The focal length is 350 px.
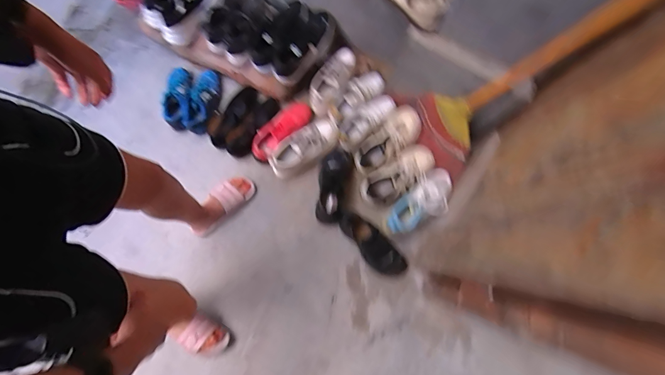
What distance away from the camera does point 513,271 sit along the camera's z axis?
0.574 m

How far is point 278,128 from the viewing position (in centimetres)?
113.0

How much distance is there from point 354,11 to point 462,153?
0.533m

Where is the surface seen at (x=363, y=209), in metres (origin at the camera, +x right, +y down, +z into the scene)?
(0.098, 0.070, 1.107)

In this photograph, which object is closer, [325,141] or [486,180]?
[486,180]

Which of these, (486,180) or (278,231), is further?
(278,231)

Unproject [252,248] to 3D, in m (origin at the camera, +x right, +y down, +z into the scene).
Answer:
(-0.256, 0.197, 1.134)

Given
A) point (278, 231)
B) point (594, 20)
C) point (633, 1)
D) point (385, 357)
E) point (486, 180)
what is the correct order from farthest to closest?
point (278, 231) > point (385, 357) > point (486, 180) > point (594, 20) > point (633, 1)

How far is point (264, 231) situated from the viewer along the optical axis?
1143 mm

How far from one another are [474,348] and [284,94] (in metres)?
1.010

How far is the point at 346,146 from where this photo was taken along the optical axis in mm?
1125

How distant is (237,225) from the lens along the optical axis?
1.148 meters

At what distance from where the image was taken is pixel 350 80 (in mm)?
1146

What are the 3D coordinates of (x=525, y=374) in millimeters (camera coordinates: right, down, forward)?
(586, 567, 1071)

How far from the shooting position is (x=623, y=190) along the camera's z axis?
1.466 ft

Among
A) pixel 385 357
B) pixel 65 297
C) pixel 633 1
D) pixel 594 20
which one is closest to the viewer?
pixel 65 297

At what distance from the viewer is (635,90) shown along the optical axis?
1.838ft

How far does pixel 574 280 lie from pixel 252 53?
3.291 ft

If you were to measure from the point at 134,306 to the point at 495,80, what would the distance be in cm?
90.6

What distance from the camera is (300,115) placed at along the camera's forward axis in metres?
1.149

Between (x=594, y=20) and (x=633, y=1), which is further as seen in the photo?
(x=594, y=20)

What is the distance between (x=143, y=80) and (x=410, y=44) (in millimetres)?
969

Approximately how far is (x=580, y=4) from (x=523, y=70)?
0.198m
